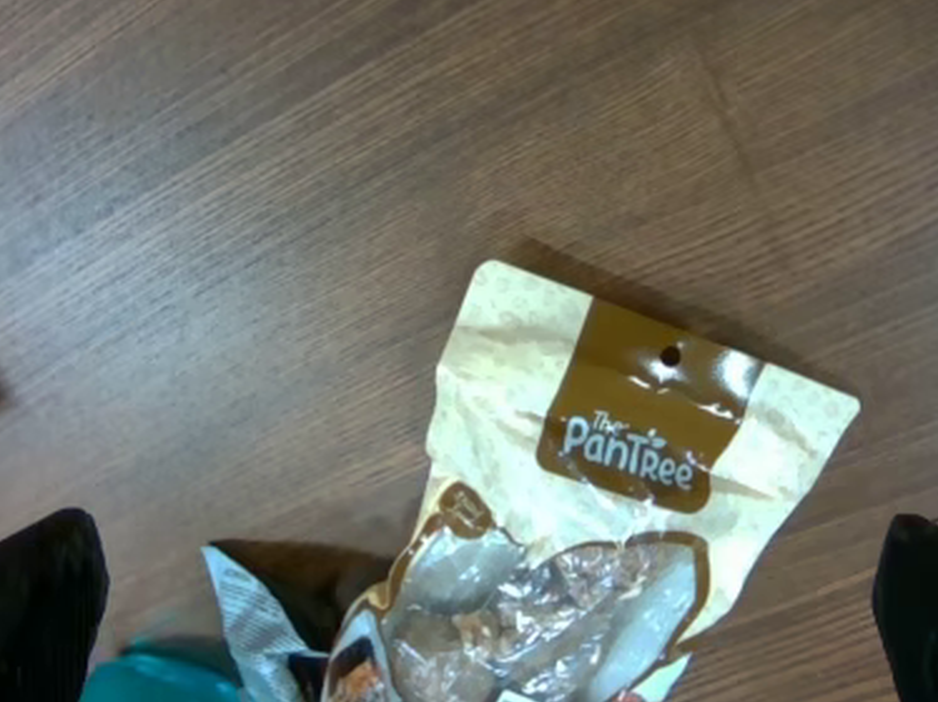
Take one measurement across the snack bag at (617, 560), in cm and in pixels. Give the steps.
True size: about 13.2 cm
Opposite edges: (427, 489), (733, 603)
Size in pixels = sqrt((733 - 427)^2 + (603 - 489)^2) = 327 px
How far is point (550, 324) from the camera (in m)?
0.293
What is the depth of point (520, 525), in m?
0.306
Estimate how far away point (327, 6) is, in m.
0.298
